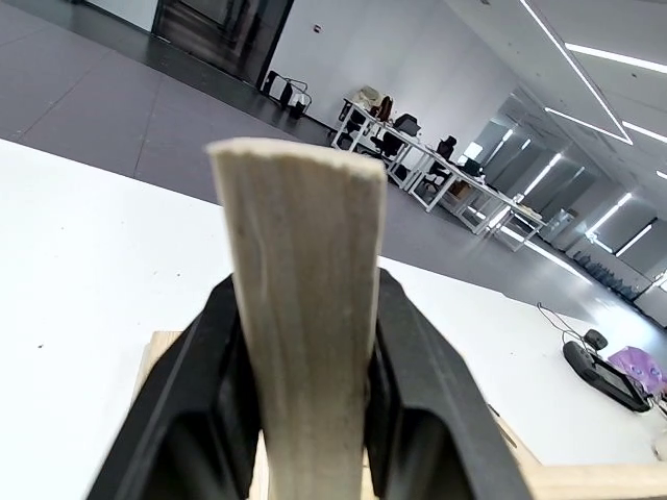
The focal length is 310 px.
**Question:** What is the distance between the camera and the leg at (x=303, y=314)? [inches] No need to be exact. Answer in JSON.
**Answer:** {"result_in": 2}

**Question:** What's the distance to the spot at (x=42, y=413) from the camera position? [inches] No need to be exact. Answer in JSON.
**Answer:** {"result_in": 7}

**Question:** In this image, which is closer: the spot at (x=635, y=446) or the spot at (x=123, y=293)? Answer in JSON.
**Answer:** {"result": "spot at (x=123, y=293)"}

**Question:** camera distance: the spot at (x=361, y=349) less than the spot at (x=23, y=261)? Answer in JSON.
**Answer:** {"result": true}

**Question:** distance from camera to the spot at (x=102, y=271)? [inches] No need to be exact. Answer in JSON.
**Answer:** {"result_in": 11}

